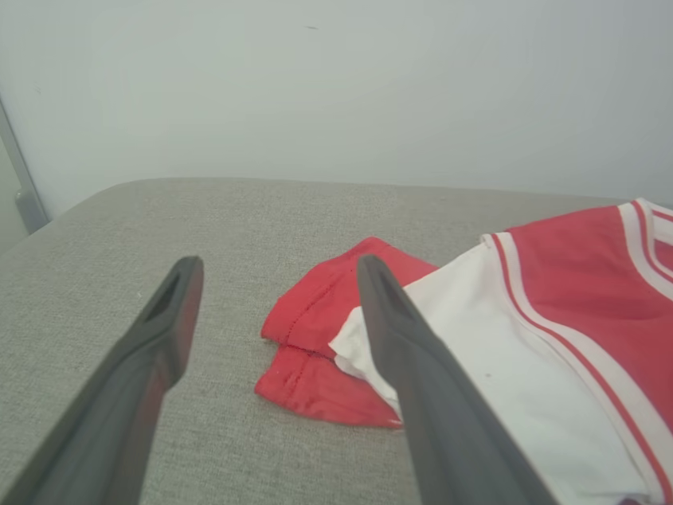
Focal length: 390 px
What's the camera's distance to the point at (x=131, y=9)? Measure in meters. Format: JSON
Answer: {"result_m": 0.560}
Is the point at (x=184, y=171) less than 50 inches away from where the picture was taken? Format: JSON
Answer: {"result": true}
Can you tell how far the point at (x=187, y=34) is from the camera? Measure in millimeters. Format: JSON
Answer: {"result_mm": 576}
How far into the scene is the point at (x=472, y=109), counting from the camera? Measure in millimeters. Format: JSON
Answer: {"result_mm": 602}
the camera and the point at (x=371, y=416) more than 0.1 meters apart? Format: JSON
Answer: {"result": true}
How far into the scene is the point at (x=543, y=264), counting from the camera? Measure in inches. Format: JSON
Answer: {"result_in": 10.1}
